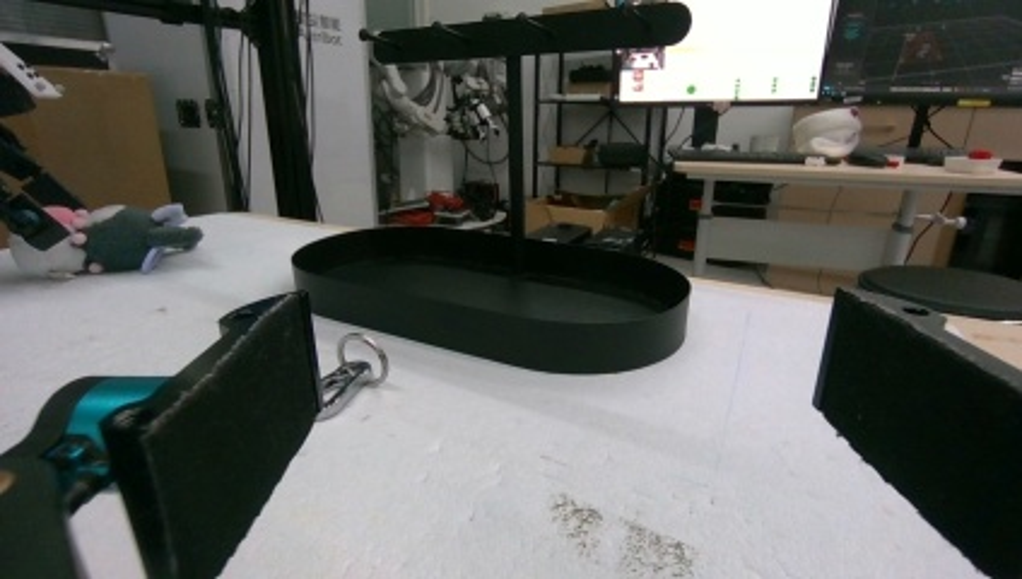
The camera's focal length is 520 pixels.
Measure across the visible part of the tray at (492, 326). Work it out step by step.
Physical size ≈ 25.9 cm
Opposite edges: (293, 269), (686, 327)
Apparent size = √((686 − 293)² + (327 − 269)²) = 397 px
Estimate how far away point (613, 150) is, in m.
3.143
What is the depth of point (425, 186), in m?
3.205
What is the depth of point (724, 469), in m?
0.211
